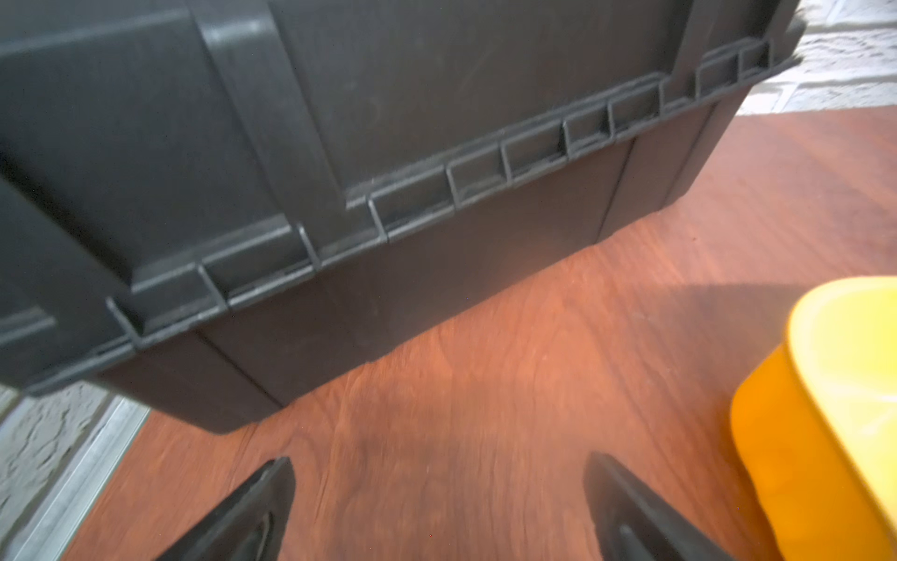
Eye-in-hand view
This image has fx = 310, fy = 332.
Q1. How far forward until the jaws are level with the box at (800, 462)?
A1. ~7 millimetres

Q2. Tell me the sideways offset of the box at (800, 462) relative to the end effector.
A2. Right by 121 millimetres

